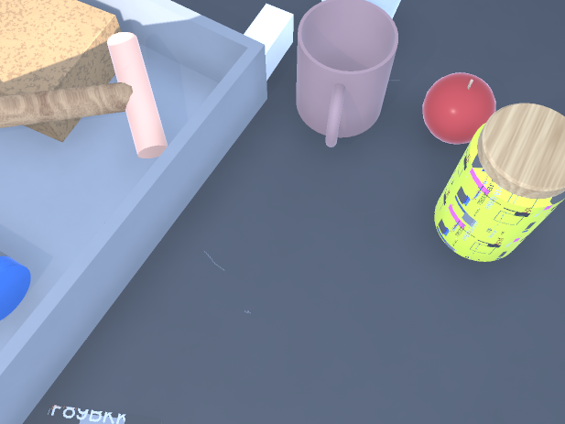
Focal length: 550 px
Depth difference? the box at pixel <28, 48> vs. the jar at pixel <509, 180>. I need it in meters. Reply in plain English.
It's 0.141 meters farther away.

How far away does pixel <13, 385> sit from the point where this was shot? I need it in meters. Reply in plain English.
Pixel <13, 385> sits about 0.378 meters away.

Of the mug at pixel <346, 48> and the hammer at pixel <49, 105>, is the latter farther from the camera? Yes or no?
No.

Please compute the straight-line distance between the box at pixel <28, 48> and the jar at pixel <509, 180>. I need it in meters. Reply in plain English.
approx 0.420 meters

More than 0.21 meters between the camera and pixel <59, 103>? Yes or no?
Yes.

